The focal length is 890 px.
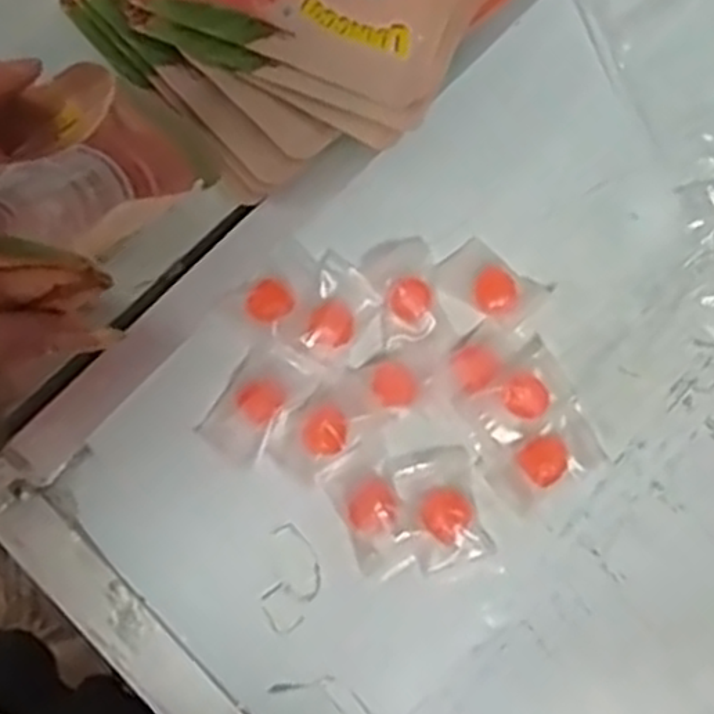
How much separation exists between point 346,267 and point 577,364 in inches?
4.64

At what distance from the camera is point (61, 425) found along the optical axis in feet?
1.412

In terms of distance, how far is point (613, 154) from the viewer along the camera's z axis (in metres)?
0.422

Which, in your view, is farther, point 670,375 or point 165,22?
point 165,22

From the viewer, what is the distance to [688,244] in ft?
1.344

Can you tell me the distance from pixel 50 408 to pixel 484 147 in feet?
0.775

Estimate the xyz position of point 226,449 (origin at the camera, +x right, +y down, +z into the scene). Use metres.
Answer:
(-0.056, 0.039, 0.413)

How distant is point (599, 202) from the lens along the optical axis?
41.9 cm

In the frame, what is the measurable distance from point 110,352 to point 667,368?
0.850 feet

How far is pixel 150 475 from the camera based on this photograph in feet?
1.383

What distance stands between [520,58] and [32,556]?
319 mm

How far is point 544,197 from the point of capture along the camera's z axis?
1.390 feet

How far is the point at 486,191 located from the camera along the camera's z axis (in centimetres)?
42.8

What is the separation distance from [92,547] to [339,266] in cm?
16.2

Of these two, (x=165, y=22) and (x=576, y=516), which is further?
(x=165, y=22)

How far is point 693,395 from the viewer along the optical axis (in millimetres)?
402

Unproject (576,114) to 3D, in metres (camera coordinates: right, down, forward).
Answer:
(0.110, -0.121, 0.429)

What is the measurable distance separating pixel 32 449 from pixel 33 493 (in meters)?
0.020

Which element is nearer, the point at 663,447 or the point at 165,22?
the point at 663,447

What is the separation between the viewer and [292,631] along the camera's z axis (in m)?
0.402

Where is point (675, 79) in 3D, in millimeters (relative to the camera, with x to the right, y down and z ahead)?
(162, -141, 427)
